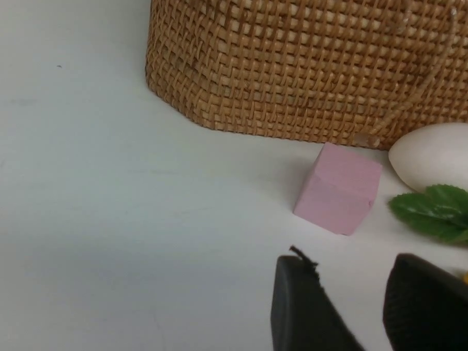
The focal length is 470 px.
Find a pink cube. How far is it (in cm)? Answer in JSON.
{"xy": [338, 188], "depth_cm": 24.5}
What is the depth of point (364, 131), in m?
0.32
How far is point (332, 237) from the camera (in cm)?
26.0
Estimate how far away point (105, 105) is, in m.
0.31
